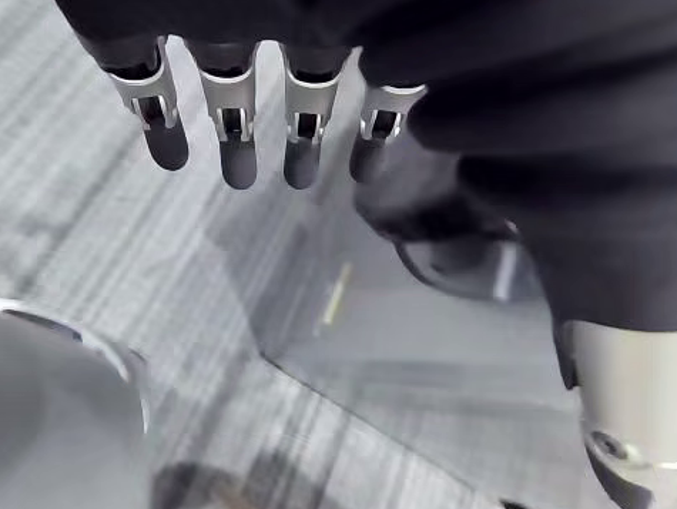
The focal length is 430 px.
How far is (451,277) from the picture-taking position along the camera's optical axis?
1.338 ft

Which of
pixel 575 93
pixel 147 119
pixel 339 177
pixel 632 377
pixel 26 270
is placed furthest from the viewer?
pixel 339 177

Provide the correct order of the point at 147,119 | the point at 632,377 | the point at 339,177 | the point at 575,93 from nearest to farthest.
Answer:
the point at 575,93 < the point at 632,377 < the point at 147,119 < the point at 339,177

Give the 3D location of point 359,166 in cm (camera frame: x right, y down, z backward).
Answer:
(0.8, -3.3, -16.2)

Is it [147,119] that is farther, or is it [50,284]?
[50,284]

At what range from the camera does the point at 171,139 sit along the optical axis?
5.93 inches

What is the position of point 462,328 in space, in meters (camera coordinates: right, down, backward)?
(0.103, 0.062, -0.366)

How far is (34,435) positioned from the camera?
0.503 feet

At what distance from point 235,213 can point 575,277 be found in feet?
1.949

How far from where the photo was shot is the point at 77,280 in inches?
20.58

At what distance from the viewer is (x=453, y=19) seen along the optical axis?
0.178 ft

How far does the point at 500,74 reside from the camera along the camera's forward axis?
0.193ft

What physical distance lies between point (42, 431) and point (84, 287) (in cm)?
42.3

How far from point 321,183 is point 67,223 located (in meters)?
0.371

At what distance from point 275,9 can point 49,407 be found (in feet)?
0.564

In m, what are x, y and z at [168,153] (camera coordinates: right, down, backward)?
(-0.063, -0.037, -0.156)

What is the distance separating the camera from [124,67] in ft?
0.357

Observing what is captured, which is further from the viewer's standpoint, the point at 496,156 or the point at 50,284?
the point at 50,284

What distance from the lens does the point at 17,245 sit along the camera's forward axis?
0.498 m

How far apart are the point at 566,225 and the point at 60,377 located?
0.198 m

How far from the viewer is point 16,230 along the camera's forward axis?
19.68 inches

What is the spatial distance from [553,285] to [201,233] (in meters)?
0.572

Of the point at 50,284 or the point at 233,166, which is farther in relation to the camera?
the point at 50,284
